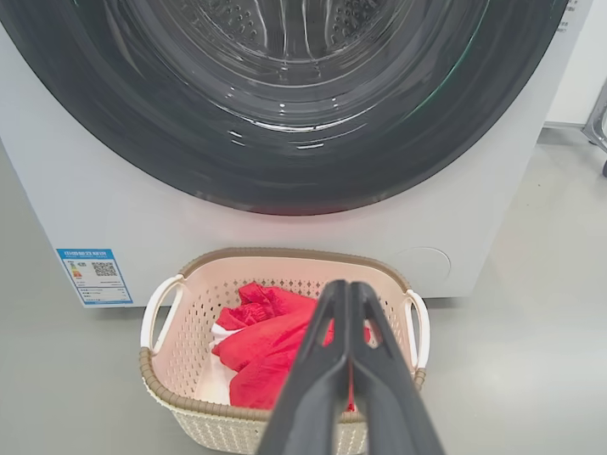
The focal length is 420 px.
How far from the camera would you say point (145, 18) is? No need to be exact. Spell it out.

Thirty-eight centimetres.

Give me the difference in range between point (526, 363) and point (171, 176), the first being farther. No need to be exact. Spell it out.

Eighteen centimetres.

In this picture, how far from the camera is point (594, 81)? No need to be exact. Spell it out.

Ninety-five centimetres.

